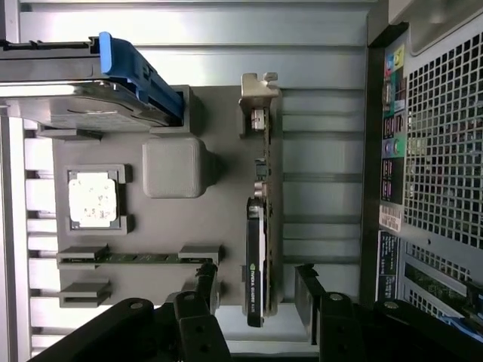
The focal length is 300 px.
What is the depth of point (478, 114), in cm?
15.3
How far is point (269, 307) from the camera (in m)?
0.221
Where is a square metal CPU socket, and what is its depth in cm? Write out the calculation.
Location: (96, 192)
Edges: (98, 164), (98, 234)
Size in the image = 234 − 164 = 70 px
Real size ≈ 6.4 cm
Depth = focal length × real size / size in the image = 300 × 6.4 / 70 = 27.4 cm
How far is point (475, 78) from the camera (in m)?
0.155
